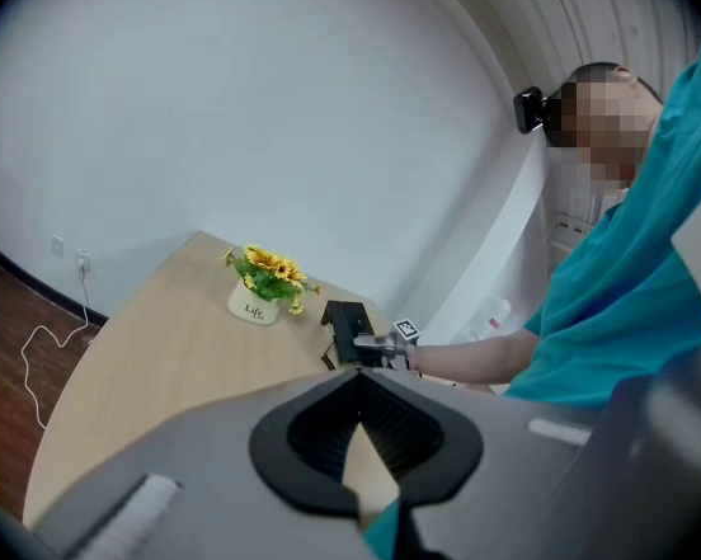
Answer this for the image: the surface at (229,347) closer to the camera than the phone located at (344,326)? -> yes
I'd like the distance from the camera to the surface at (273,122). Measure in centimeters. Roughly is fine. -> Maybe 58 centimeters.
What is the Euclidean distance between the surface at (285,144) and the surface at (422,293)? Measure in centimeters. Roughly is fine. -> Looks like 115 centimeters.
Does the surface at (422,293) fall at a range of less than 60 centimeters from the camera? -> no
